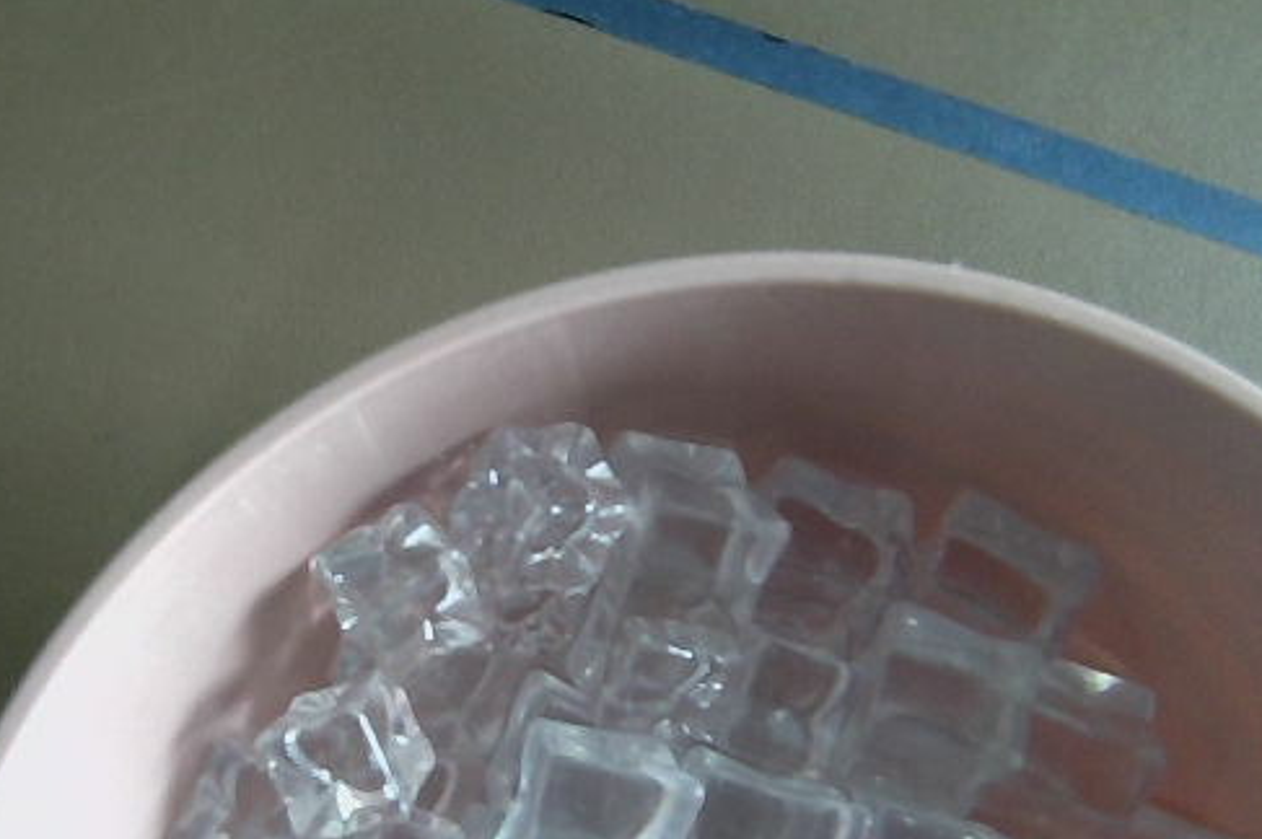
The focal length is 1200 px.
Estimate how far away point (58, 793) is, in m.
0.147
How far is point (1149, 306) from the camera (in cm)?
23.3
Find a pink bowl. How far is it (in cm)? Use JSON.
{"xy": [918, 376], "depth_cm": 15.4}
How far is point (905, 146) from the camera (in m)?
0.232
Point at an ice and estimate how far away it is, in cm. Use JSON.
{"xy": [998, 573], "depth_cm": 18.4}
